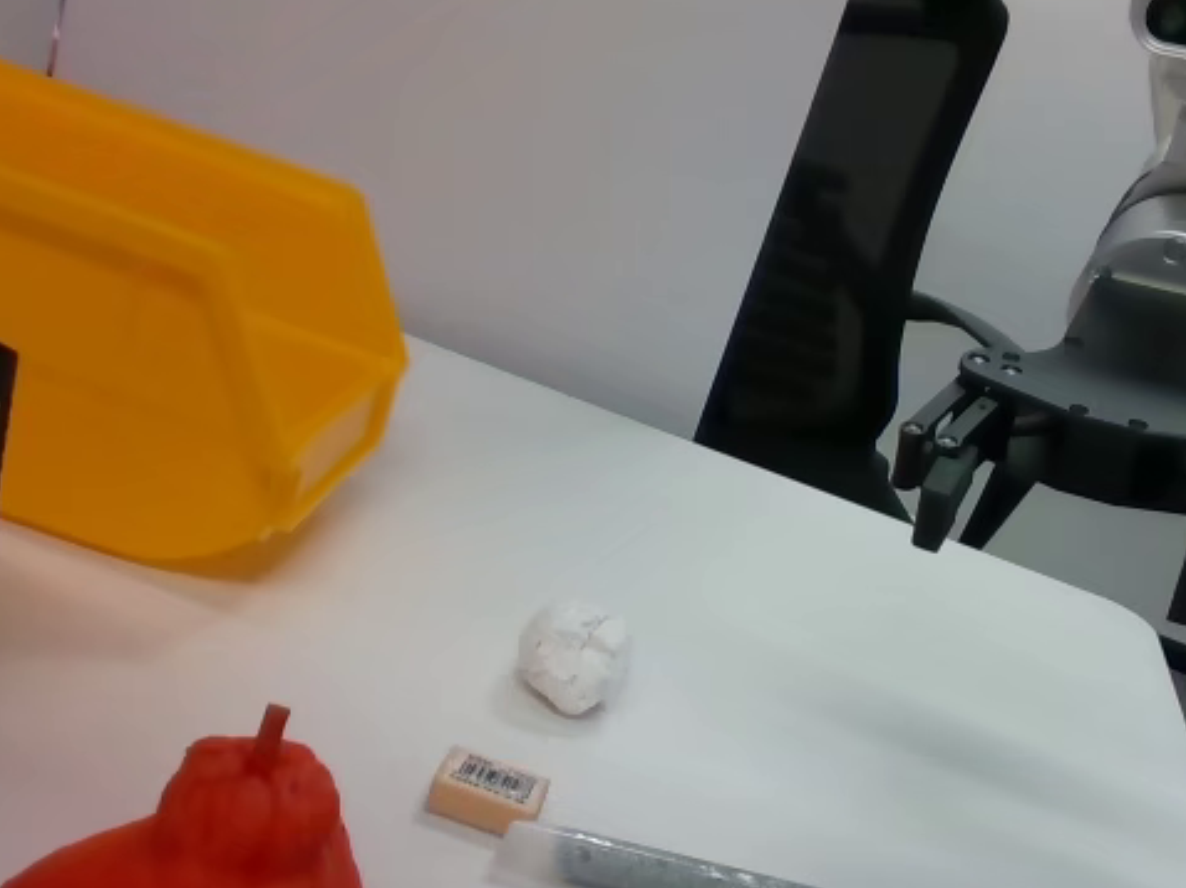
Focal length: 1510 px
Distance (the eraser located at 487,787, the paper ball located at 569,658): 7.9 centimeters
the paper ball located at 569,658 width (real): 3.9 centimeters
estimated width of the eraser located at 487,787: 2.2 centimeters
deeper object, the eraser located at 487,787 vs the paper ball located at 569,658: the paper ball
